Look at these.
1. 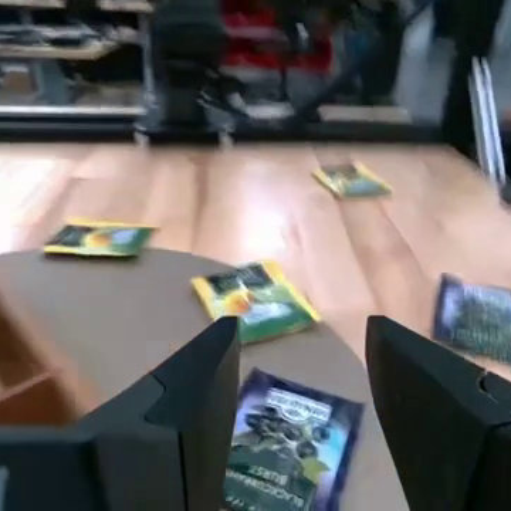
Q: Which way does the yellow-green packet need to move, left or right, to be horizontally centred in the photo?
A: right
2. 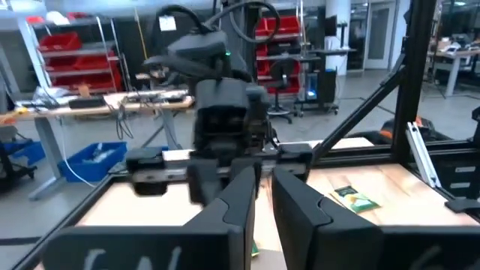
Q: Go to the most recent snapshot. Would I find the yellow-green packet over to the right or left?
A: right
